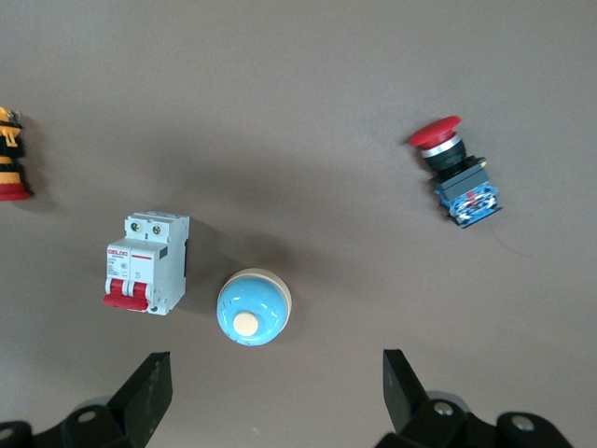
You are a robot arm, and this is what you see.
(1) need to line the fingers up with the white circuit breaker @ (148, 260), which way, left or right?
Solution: left
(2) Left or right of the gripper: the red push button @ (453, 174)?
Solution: right
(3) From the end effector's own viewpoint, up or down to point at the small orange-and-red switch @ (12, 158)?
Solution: up
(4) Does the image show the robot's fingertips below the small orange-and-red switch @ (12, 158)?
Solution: yes
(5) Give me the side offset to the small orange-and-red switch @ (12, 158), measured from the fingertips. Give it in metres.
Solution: 0.232 meters to the left
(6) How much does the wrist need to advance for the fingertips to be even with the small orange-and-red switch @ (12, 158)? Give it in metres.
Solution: 0.154 meters
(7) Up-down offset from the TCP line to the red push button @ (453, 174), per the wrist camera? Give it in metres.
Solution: 0.085 meters up
